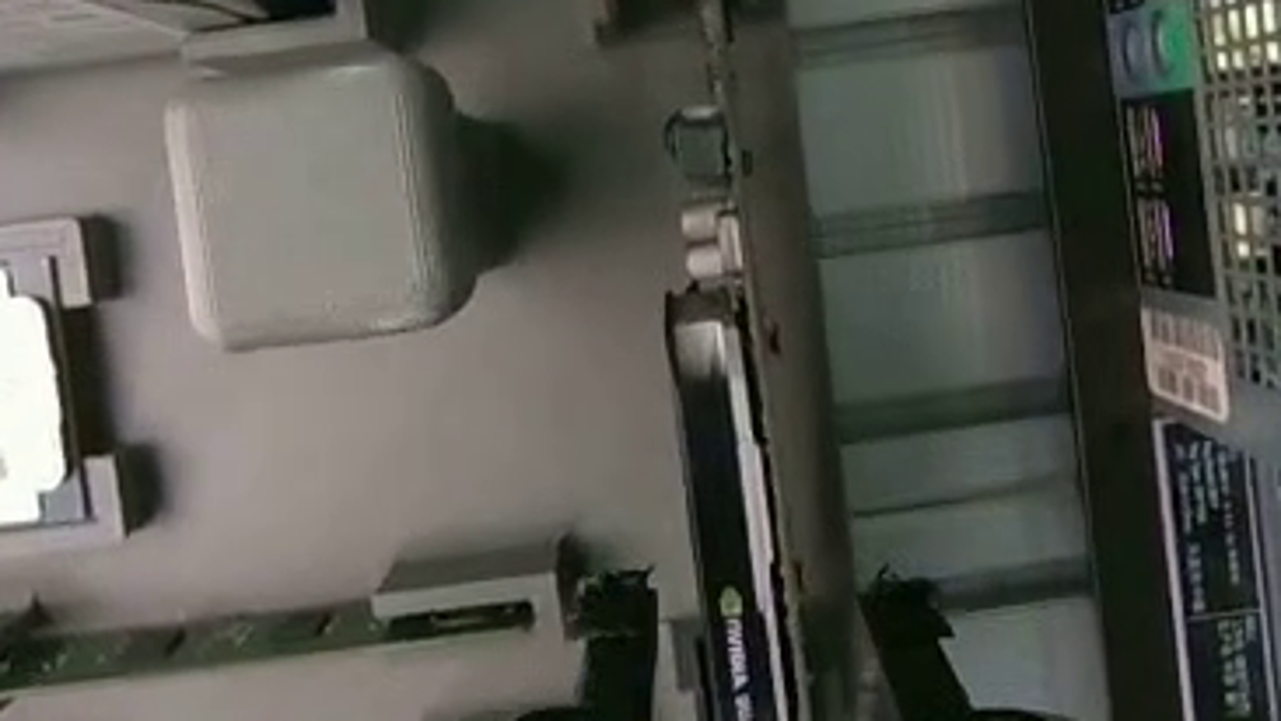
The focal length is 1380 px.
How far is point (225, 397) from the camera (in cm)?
28.2
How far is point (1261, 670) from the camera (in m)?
0.275
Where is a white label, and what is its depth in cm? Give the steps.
Position in the image: (1188, 362)
Opposite edges: (1182, 317), (1190, 411)
Size in the image = sqrt((1190 - 1182)^2 + (411 - 317)^2) = 94 px
Real size ≈ 1.8 cm
Depth = focal length * real size / size in the image = 1380 * 1.8 / 94 = 26.4 cm
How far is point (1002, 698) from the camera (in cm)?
29.2
